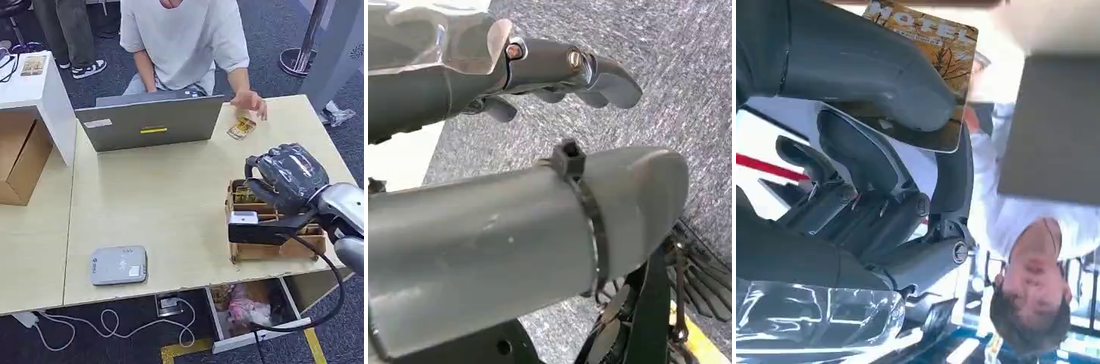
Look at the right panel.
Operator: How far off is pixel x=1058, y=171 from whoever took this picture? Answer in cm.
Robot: Pixel x=1058, y=171 sits about 37.0 centimetres away.
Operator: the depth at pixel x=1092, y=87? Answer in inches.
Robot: The depth is 16.5 inches.
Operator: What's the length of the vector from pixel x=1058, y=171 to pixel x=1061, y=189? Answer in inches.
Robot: That's roughly 1.0 inches.
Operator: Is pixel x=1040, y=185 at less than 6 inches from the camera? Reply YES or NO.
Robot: NO
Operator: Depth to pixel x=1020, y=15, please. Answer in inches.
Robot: Pixel x=1020, y=15 sits about 16.2 inches away.
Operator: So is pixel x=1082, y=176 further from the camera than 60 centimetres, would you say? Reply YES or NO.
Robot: NO
